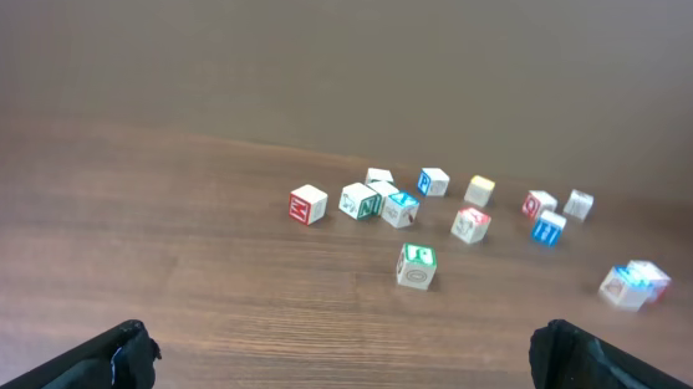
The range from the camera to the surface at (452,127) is 63 cm.
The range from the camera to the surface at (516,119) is 63 cm.
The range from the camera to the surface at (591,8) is 55 cm.
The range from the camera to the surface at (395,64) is 57 cm.
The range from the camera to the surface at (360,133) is 62 cm.
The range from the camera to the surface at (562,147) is 66 cm.
